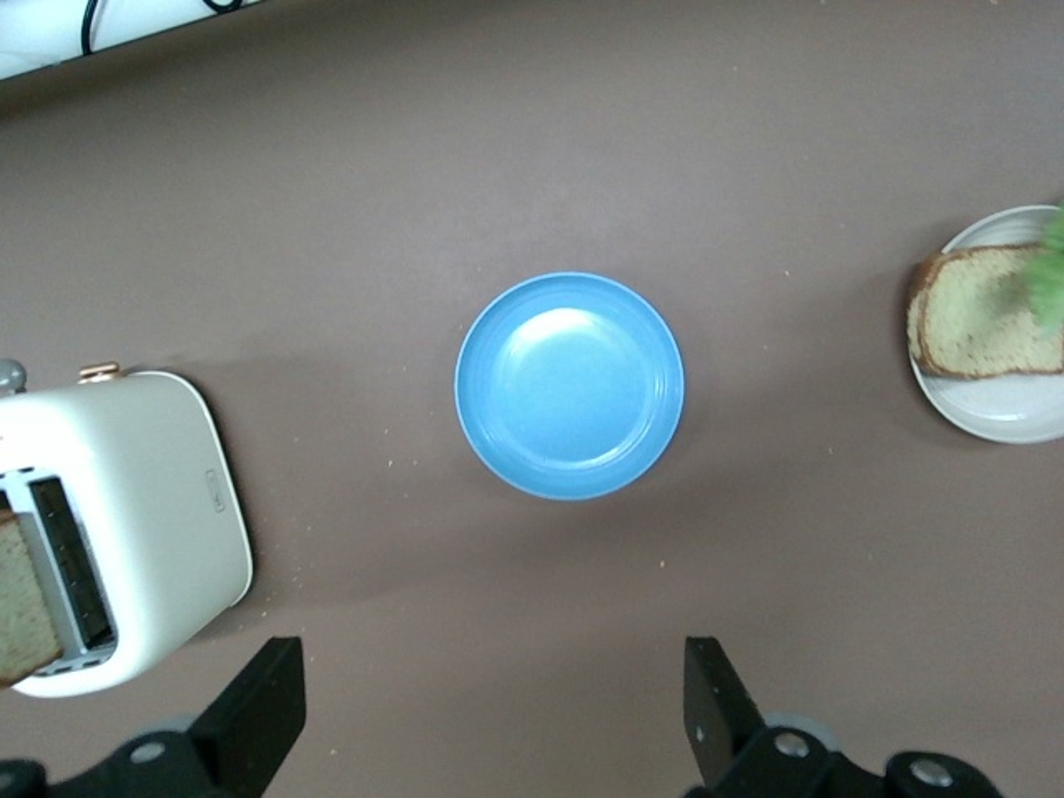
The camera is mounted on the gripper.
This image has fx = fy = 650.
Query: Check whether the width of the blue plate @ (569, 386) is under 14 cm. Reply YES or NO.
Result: NO.
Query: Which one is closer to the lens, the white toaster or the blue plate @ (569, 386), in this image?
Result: The white toaster.
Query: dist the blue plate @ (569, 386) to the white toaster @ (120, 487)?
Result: 35.6 cm.
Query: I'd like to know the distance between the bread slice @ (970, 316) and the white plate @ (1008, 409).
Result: 10.2 cm.
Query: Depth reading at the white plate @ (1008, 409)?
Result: 56.2 cm.
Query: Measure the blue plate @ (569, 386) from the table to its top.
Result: 1.9 cm.
